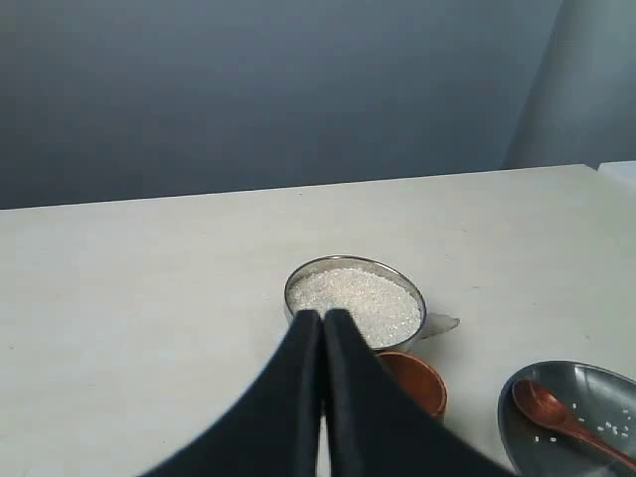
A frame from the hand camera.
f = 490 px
Are the gripper fingertips closer than 57 centimeters to the steel bowl at <355, 301>? Reply YES or NO.
YES
the move, not forward, that aims the claw at the brown wooden cup at <415, 384>?
right by 8.0 centimeters / down by 19.9 centimeters
Left/right offset of the wooden spoon at <558, 416> with respect to the end effector?
right by 22.2 centimeters
Along the approach direction, how far is the wooden spoon at <558, 416> past the fingertips?
26.2 centimeters
